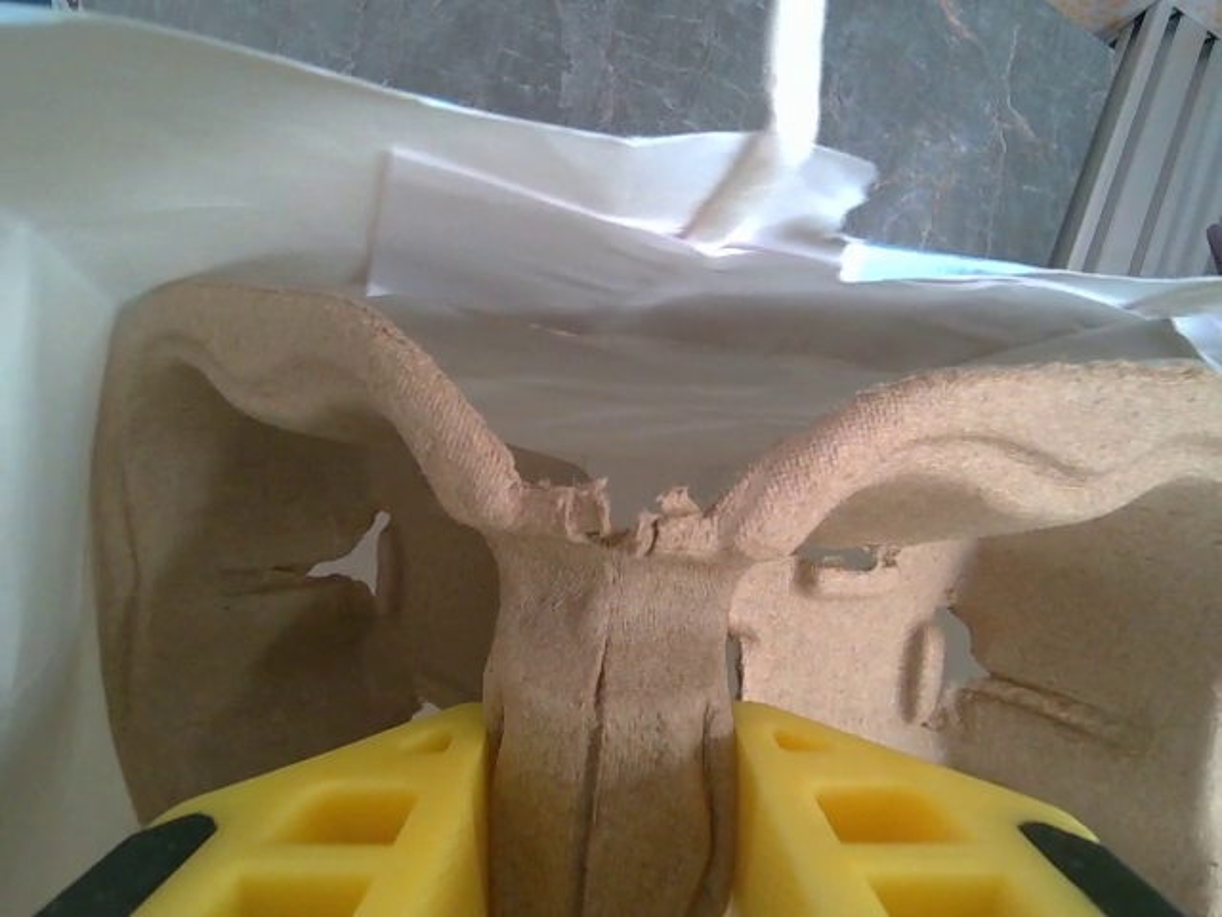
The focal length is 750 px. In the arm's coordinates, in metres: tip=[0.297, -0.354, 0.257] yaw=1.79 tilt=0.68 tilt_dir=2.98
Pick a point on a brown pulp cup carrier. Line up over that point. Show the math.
Brown pulp cup carrier: pixel (249, 574)
Going straight down, the gripper lands at: (611, 738)
Offset right in the image ~ -0.050 m
Offset up in the image ~ 0.021 m
Image right, in the arm's axes = (cos(yaw), sin(yaw)) = (cos(1.79), sin(1.79)) = (-0.217, 0.976)
Image up, in the arm's axes = (-sin(yaw), cos(yaw)) = (-0.976, -0.217)
Move = offset right * image right + offset up * image up = -0.050 * (-0.217, 0.976) + 0.021 * (-0.976, -0.217) = (-0.010, -0.053) m
Goal = tip + move = (0.297, -0.354) + (-0.010, -0.053) = (0.287, -0.407) m
Length of the move = sqrt((-0.010)**2 + (-0.053)**2) = 0.054 m
Lined up already (within 0.02 m)? 0.054 >= 0.02, so no
